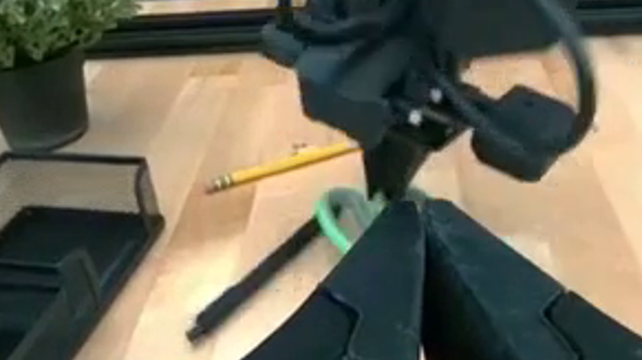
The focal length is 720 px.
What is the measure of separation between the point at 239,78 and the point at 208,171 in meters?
0.156

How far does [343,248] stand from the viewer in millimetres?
440

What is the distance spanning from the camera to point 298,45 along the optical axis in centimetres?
40.4

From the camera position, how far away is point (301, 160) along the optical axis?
526 millimetres

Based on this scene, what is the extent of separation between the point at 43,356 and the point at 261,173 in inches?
8.08

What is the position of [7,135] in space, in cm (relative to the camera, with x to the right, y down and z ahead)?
(-24.7, -3.6, 57.2)

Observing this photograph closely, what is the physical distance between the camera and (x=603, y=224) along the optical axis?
44.0cm

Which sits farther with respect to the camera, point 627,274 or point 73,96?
point 73,96

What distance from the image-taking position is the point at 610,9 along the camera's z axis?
68.3 cm

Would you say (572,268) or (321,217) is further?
(321,217)

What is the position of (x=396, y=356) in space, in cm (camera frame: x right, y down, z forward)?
(0.7, 1.5, 6.4)

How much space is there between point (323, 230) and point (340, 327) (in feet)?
1.273

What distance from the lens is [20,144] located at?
1.880ft

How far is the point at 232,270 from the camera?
43.8 cm

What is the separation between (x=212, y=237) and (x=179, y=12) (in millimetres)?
382

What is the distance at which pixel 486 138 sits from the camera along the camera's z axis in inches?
14.17

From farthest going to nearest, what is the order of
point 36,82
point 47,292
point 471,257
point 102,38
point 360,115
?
1. point 102,38
2. point 36,82
3. point 47,292
4. point 360,115
5. point 471,257

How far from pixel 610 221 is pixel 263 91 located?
318 millimetres

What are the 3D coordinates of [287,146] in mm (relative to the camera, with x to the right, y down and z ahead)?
(-25, -26, 551)

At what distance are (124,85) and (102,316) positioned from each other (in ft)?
1.045

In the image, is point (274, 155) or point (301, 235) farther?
point (274, 155)

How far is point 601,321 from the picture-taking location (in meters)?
0.069

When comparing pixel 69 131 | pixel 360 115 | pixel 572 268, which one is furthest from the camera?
pixel 69 131
